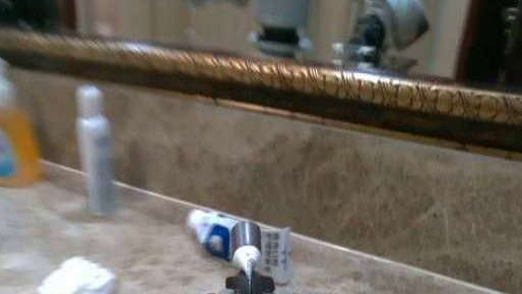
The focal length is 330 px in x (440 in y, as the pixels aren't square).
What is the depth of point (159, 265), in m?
0.414
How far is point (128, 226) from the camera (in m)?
0.475
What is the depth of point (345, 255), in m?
0.432
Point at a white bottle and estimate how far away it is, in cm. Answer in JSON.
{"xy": [93, 130], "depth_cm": 44.9}
